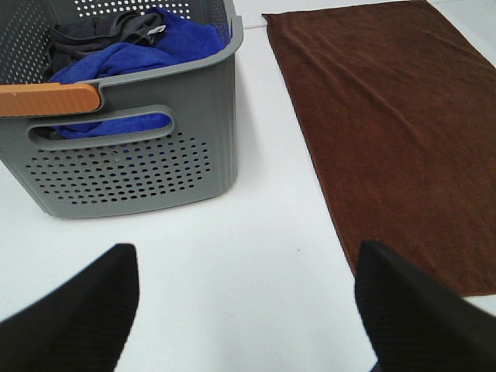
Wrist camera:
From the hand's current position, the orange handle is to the left.
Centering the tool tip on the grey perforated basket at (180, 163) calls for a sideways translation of 63 millimeters to the left.
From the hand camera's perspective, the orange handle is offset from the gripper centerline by 20 millimeters up.
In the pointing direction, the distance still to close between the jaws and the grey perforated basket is 261 millimeters.
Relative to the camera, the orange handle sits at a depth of 286 millimeters.
